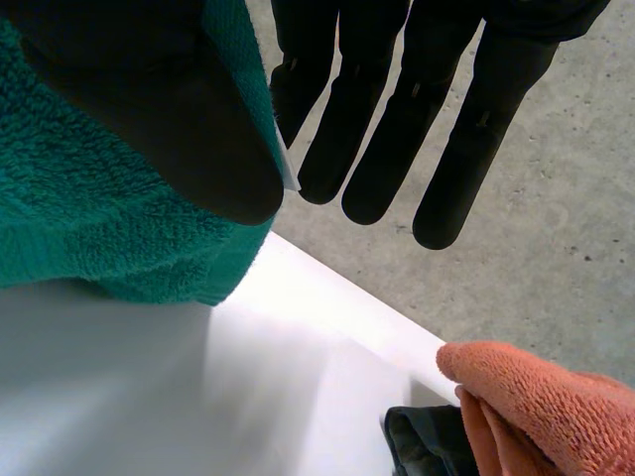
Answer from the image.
how far is pixel 592,32 from pixel 510,311 in real life
No need to be exact. Say it as you would aloud.
Answer:
thirty-seven centimetres
how far is pixel 604,27 from pixel 439,322 in real life
No need to be exact. Say it as you would aloud.
Answer:
forty-three centimetres
how far is pixel 626,267 from pixel 250,342 in real life
No need to be exact. Say it as you would aloud.
Answer:
fifty-two centimetres
How far is pixel 604,27 from where the picture was taken? No need to be exact. Say it as you would aloud.
Answer:
forty-seven centimetres
Where along the depth axis is pixel 592,32, counting from the camera? No need to be exact. Say it as you would aloud.
Answer:
forty-seven centimetres
I want to know how far pixel 510,311 is from the camera. No need to be exact. Say it as you would aloud.
Answer:
fifty-six centimetres
Depth of pixel 423,392 minus depth of pixel 250,342? No need to be exact. Say it as you would aloud.
Answer:
nine centimetres
How far is pixel 439,322 from me, looking through this camera? No need to be exact. Say it as you would aloud.
Answer:
fifty-eight centimetres
